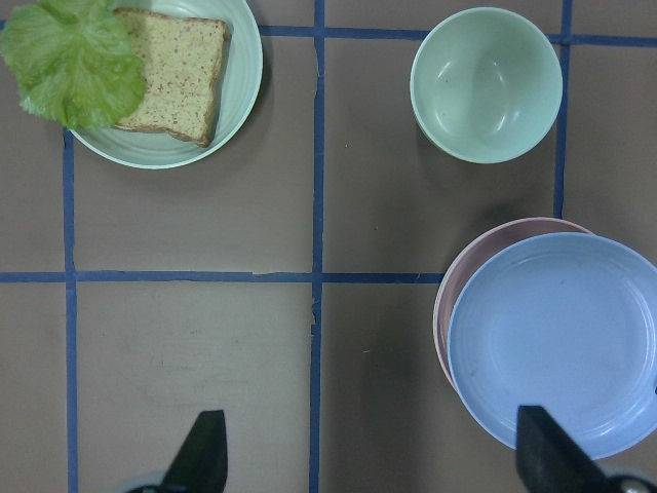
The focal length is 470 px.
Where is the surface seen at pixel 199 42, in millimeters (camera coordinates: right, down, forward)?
(-123, -187, 438)

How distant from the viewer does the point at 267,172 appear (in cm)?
46.8

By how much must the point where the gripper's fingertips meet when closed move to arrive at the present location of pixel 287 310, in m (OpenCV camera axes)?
(-0.057, 0.007, 0.315)

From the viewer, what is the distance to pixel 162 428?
476mm

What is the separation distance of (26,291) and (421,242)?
39.4 cm

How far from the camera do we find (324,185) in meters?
0.471

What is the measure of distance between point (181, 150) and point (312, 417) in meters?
0.295

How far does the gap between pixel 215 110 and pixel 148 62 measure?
72 millimetres

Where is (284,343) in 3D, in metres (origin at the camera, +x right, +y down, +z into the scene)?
(-0.048, 0.098, 0.477)

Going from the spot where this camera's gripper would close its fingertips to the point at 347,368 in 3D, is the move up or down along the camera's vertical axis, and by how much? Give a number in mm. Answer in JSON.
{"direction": "down", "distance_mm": 66}

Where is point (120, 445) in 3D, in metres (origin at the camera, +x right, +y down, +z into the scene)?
(-0.213, 0.200, 0.475)

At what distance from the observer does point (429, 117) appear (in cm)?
46.0

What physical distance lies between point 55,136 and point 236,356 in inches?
10.94

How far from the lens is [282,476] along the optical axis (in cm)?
48.3

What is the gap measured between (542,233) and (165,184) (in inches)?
14.57

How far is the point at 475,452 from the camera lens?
0.489m

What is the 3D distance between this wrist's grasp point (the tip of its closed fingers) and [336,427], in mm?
346

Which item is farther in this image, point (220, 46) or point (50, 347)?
point (50, 347)

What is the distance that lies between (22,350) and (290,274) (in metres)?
0.275

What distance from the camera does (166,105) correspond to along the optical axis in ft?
1.440

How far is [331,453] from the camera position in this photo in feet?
1.586

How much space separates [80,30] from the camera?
0.415m

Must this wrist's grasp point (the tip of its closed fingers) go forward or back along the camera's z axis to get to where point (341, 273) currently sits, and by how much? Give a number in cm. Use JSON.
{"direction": "forward", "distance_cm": 31.5}

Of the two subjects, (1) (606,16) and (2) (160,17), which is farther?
(1) (606,16)
